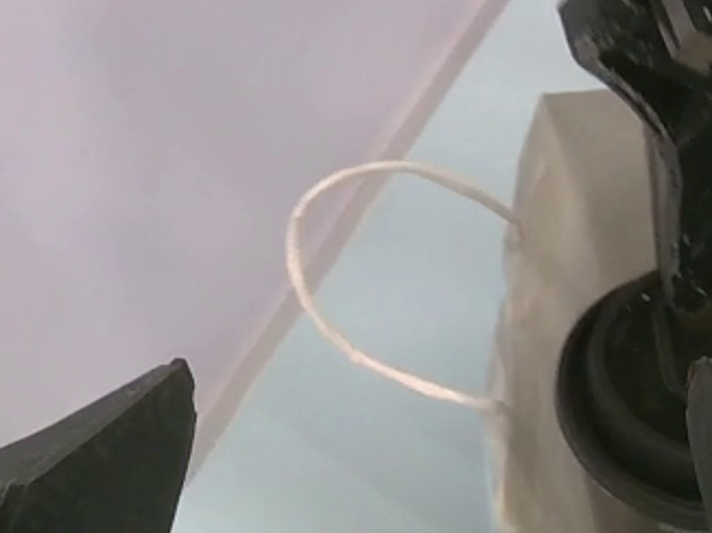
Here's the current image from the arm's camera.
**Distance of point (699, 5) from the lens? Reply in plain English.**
0.156 metres or so.

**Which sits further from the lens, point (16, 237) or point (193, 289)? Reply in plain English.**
I think point (193, 289).

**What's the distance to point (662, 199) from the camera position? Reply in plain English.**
It's about 0.226 metres away.

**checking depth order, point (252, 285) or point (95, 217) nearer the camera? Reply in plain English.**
Closer: point (95, 217)

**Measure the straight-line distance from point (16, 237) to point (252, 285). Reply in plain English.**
The distance is about 0.205 metres.

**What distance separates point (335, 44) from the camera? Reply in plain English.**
Roughly 0.676 metres from the viewpoint.

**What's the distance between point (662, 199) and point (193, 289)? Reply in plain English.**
It comes to 0.478 metres.

